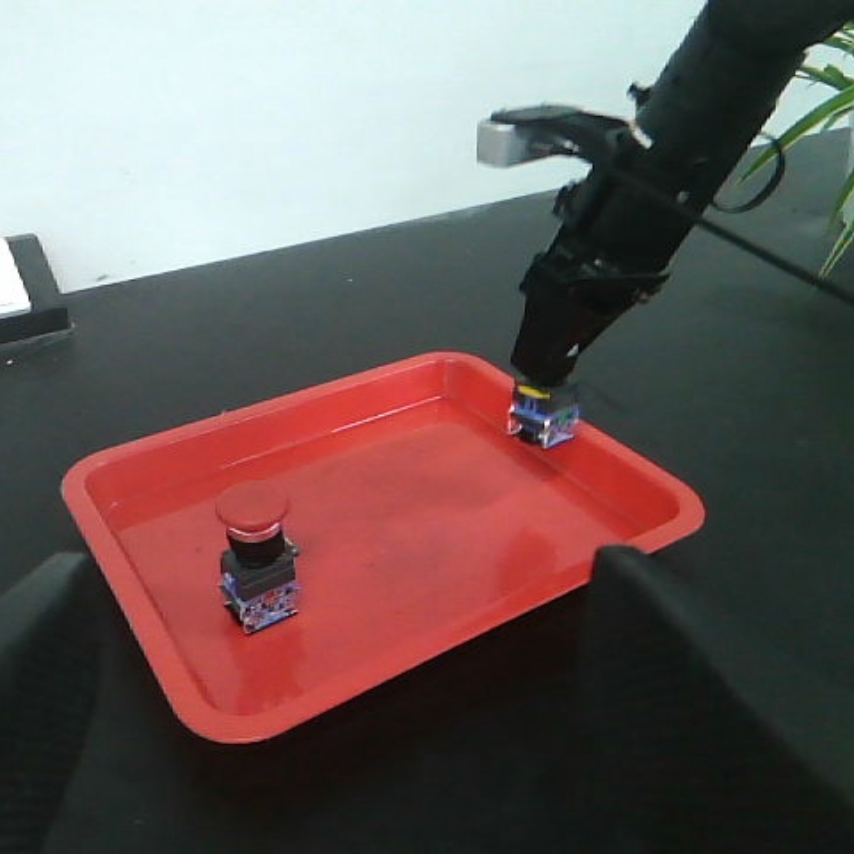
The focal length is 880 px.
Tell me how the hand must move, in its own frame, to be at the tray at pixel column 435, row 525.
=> right 6.0 cm, down 21.4 cm, forward 38.2 cm
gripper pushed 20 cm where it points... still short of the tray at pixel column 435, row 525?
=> yes
